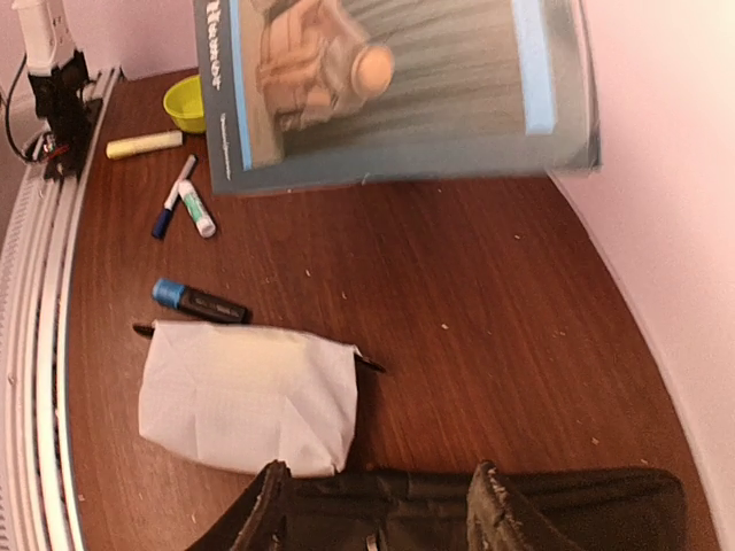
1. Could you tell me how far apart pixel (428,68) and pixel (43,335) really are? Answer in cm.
46.3 centimetres
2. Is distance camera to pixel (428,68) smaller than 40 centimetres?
yes
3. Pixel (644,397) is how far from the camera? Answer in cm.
39.8 centimetres
